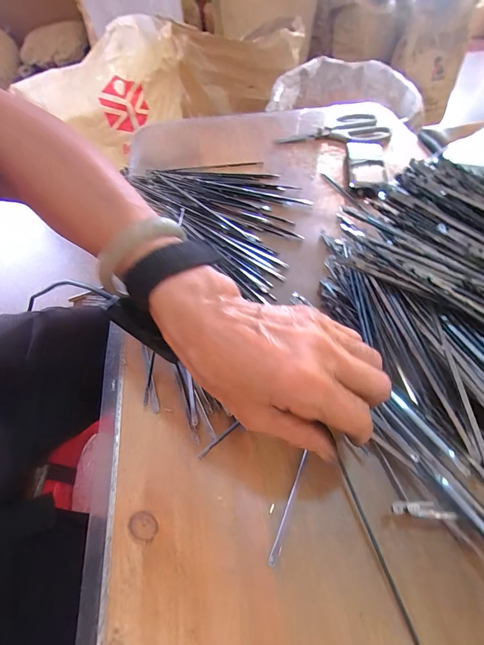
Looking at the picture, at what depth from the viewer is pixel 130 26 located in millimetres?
747

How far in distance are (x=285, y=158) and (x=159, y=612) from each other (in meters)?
0.55

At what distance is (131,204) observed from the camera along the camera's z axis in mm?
210

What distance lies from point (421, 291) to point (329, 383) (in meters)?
0.15

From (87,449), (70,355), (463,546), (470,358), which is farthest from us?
(87,449)

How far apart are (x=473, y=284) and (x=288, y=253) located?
7.22 inches

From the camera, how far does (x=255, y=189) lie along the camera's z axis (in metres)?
0.42

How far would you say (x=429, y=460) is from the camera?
0.21 m

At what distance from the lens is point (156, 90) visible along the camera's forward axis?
0.76m

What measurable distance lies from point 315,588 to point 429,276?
23.1 centimetres

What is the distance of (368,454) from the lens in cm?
22.8

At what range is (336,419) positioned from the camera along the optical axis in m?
0.15

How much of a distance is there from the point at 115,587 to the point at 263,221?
1.231ft

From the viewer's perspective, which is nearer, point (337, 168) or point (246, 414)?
point (246, 414)

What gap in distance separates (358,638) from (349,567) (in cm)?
3.2

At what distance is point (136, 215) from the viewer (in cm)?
21.0

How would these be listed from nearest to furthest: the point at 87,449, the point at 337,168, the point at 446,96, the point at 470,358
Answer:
the point at 470,358 < the point at 337,168 < the point at 87,449 < the point at 446,96

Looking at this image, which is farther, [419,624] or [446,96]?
[446,96]

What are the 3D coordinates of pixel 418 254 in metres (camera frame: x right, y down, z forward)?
(0.153, -0.059, 0.259)

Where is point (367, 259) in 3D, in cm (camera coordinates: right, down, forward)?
(10.9, -5.5, 25.9)

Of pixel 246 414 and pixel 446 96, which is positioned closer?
pixel 246 414

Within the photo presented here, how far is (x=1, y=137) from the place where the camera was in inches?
7.51

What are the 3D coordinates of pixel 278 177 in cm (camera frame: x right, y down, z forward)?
(5.4, -21.6, 44.5)
